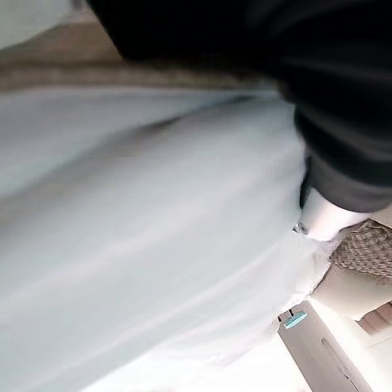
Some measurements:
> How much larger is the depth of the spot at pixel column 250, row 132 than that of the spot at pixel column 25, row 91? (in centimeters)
2.9
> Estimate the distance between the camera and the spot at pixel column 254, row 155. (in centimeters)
12.3
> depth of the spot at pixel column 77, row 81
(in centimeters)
9.2
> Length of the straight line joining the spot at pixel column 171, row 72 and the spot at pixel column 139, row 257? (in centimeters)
7.9
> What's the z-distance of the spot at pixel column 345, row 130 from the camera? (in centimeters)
8.5
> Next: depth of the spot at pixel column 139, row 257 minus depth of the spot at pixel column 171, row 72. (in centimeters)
2.4
